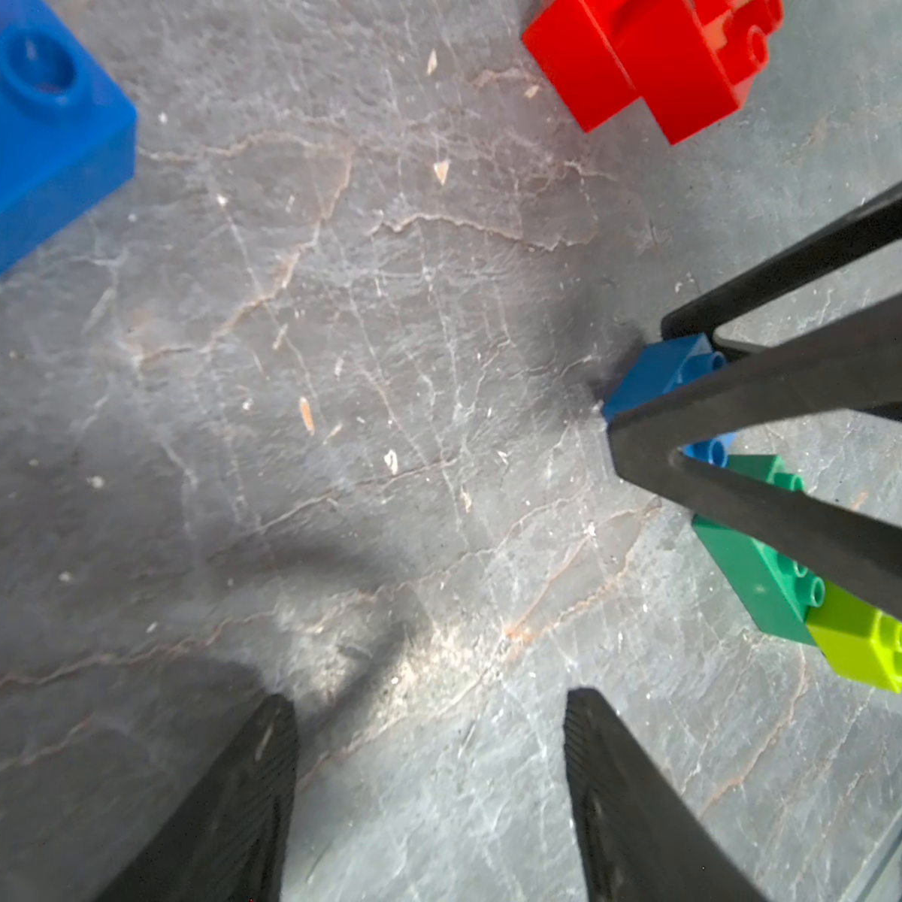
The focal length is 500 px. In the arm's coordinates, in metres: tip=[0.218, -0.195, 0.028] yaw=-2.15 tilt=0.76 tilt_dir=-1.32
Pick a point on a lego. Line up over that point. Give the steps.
Lego: pixel (679, 54)
Spot straight below the gripper: (380, 690)
Gap right in the picture: about 0.063 m
Gap up in the picture: about 0.140 m
Picture right, in the arm's axes = (cos(yaw), sin(yaw)) = (cos(-2.15), sin(-2.15)) = (-0.547, -0.837)
Picture up, in the arm's axes = (-sin(yaw), cos(yaw)) = (0.837, -0.547)
Move = gap right * picture right + gap up * picture up = 0.063 * (-0.547, -0.837) + 0.140 * (0.837, -0.547) = (0.083, -0.129) m
New position = tip + move = (0.218, -0.195) + (0.083, -0.129) = (0.301, -0.324) m
Distance to move = sqrt(0.083^2 + (-0.129)^2) = 0.153 m
Lined up before the move (within 0.02 m)? 0.153 >= 0.02, so no
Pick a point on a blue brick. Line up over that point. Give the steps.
Blue brick: pixel (674, 361)
Spot straight below the gripper: (380, 690)
Gap right in the picture: about 0.084 m
Gap up in the picture: about 0.074 m
Picture right, in the arm's axes = (cos(yaw), sin(yaw)) = (cos(-2.15), sin(-2.15)) = (-0.547, -0.837)
Picture up, in the arm's axes = (-sin(yaw), cos(yaw)) = (0.837, -0.547)
Move = gap right * picture right + gap up * picture up = 0.084 * (-0.547, -0.837) + 0.074 * (0.837, -0.547) = (0.016, -0.111) m
New position = tip + move = (0.218, -0.195) + (0.016, -0.111) = (0.234, -0.306) m
Distance to move = sqrt(0.016^2 + (-0.111)^2) = 0.112 m
Lined up before the move (within 0.02 m)? 0.112 >= 0.02, so no
